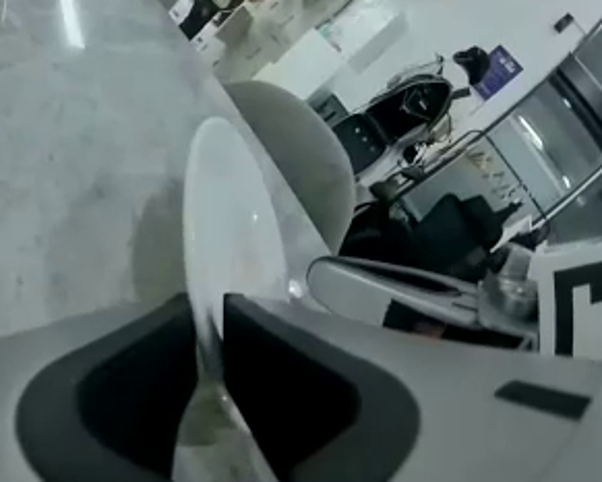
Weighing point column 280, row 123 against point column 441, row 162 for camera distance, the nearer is point column 280, row 123.
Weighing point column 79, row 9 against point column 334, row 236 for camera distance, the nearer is point column 79, row 9.
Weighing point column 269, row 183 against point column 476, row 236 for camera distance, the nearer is point column 269, row 183.
